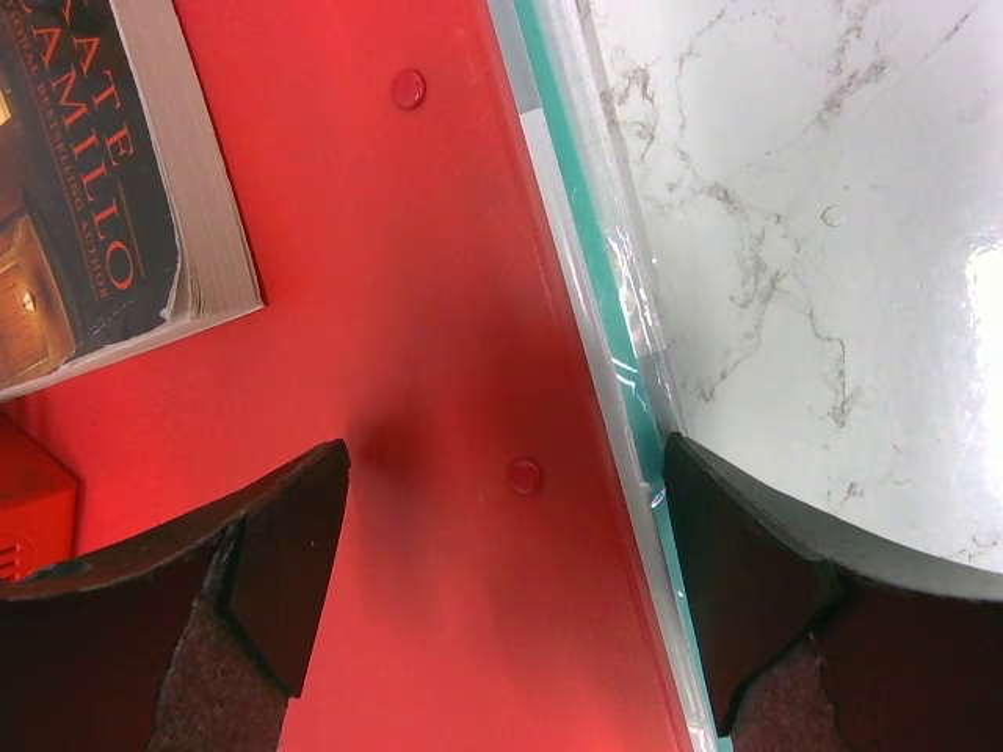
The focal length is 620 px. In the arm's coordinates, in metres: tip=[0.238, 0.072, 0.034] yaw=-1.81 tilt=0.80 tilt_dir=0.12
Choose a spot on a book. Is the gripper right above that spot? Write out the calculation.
Book: pixel (127, 257)
Spot straight below the gripper: (509, 451)
Error right in the picture ≈ -0.094 m
Error up in the picture ≈ 0.048 m
Picture right, in the arm's axes = (cos(yaw), sin(yaw)) = (cos(-1.81), sin(-1.81)) = (-0.237, -0.972)
Picture up, in the arm's axes = (-sin(yaw), cos(yaw)) = (0.972, -0.237)
Move = error right × picture right + error up × picture up = -0.094 × (-0.237, -0.972) + 0.048 × (0.972, -0.237) = (0.069, 0.080) m
Target = tip + move = (0.238, 0.072) + (0.069, 0.080) = (0.307, 0.152) m
Distance to move = √(0.069² + 0.080²) = 0.106 m
Lined up (within 0.02 m)? 0.106 ≥ 0.02, so no
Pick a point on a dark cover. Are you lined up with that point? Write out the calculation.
Dark cover: pixel (88, 242)
Spot straight below the gripper: (509, 451)
Error right in the picture ≈ -0.110 m
Error up in the picture ≈ 0.053 m
Picture right, in the arm's axes = (cos(yaw), sin(yaw)) = (cos(-1.81), sin(-1.81)) = (-0.237, -0.972)
Picture up, in the arm's axes = (-sin(yaw), cos(yaw)) = (0.972, -0.237)
Move = error right × picture right + error up × picture up = -0.110 × (-0.237, -0.972) + 0.053 × (0.972, -0.237) = (0.078, 0.094) m
Target = tip + move = (0.238, 0.072) + (0.078, 0.094) = (0.316, 0.166) m
Distance to move = √(0.078² + 0.094²) = 0.122 m
Lined up (within 0.02 m)? 0.122 ≥ 0.02, so no
